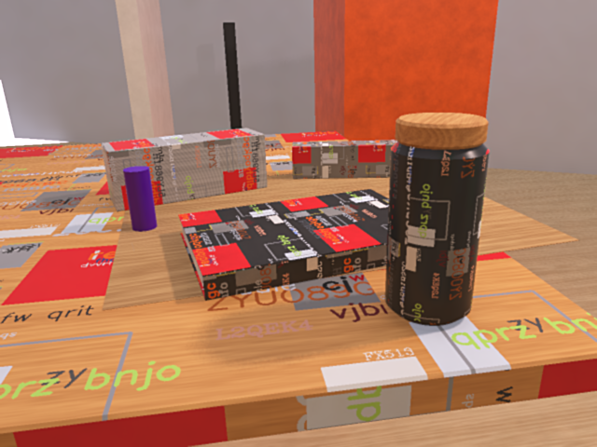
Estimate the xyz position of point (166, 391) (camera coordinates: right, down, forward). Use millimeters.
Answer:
(-76, 96, 274)

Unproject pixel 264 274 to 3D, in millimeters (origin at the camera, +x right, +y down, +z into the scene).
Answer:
(-27, 40, 381)

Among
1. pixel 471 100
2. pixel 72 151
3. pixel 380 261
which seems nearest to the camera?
pixel 380 261

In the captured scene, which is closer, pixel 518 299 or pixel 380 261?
pixel 518 299

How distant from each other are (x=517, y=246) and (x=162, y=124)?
1.501m

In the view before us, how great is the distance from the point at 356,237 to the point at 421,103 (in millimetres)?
1253

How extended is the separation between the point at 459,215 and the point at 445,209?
1.0 centimetres

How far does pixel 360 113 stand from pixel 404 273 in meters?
1.289

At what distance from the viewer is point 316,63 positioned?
75.51 inches

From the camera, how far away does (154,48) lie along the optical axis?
5.450 feet

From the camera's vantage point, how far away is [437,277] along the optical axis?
310 millimetres

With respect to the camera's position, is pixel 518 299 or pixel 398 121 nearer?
pixel 398 121

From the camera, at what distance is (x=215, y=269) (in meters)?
0.373

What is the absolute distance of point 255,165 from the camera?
645 mm

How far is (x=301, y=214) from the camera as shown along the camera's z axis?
48.9cm

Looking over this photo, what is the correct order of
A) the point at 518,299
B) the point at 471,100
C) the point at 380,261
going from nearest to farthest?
the point at 518,299, the point at 380,261, the point at 471,100

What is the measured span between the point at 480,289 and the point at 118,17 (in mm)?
1357

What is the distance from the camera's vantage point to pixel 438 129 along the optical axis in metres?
0.281

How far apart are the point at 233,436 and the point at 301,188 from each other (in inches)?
16.54

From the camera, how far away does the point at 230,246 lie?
41.6cm

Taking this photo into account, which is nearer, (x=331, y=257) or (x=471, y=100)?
(x=331, y=257)

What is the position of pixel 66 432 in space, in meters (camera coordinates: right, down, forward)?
(-0.124, 0.112, 0.255)

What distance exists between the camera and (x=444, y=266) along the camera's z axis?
307 mm
